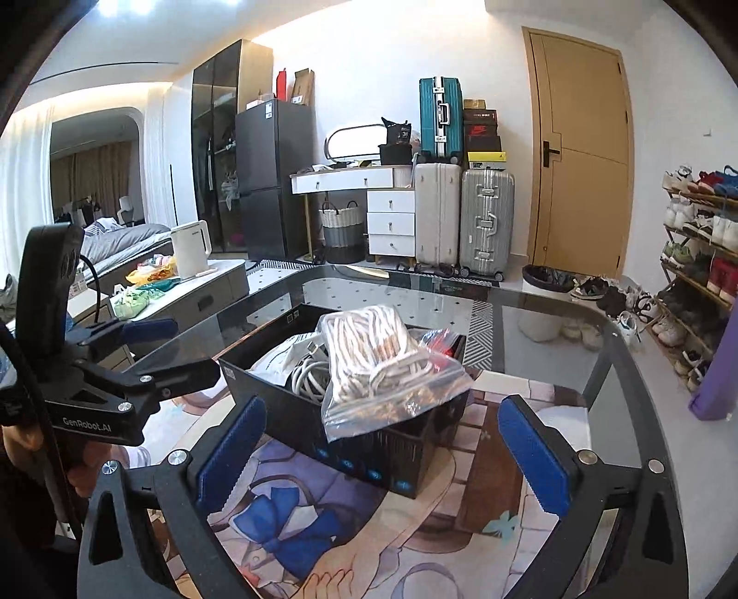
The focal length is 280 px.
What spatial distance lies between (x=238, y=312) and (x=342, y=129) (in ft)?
7.188

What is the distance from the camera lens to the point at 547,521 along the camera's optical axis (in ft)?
0.454

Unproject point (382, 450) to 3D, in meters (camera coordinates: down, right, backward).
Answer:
(0.080, -0.001, -0.159)

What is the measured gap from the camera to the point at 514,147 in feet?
5.590

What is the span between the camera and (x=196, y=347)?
13.96 inches

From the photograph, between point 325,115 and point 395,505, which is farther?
point 325,115

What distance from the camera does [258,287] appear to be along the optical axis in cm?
179.1

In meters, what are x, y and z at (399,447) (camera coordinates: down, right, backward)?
(0.073, 0.009, -0.151)

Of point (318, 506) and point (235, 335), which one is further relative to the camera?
point (235, 335)

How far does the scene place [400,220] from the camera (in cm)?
185.1

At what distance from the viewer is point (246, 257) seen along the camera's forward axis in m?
2.421

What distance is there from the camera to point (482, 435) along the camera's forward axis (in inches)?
8.70

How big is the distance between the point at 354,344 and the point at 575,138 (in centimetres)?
244.6

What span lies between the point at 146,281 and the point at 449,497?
1.378 meters

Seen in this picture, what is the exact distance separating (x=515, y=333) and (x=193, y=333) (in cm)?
52.3

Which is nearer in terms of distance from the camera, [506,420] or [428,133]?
[506,420]

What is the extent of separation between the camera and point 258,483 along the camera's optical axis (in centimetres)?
17.7

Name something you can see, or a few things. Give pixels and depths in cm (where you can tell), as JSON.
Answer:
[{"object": "box", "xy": [300, 426], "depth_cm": 18.6}, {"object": "rope bag", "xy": [379, 363]}]
